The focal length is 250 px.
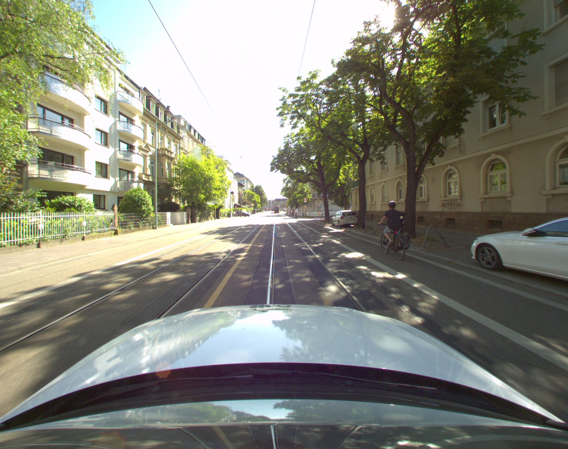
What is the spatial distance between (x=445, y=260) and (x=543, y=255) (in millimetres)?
2783

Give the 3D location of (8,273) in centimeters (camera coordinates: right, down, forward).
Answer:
(-708, 125, 616)

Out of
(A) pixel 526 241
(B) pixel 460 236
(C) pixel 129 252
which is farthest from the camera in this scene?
(B) pixel 460 236

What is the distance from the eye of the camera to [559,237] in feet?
17.7

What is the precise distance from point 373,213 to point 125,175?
1047 inches

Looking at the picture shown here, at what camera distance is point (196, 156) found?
31439mm

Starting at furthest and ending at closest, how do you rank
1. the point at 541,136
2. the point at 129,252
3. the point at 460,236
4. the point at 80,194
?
the point at 80,194, the point at 460,236, the point at 541,136, the point at 129,252

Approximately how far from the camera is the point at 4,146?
9.30 m

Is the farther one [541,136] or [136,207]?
[136,207]

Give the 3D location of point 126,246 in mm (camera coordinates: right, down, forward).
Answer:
(-7163, 963, 11115)

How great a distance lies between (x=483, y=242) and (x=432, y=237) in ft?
16.4

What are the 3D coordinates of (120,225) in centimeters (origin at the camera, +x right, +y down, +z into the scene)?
(-1092, 8, 1629)

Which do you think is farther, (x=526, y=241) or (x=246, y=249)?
(x=246, y=249)

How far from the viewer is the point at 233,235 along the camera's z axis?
51.1 ft

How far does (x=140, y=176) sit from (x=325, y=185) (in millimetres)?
22017

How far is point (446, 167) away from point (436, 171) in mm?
987

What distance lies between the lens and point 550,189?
33.6 feet

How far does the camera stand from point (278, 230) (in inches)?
773

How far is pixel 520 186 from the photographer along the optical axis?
11.4m

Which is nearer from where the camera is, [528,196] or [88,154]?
[528,196]

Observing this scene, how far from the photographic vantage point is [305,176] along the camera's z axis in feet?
99.6

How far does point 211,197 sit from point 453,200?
26134mm

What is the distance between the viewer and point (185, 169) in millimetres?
32820
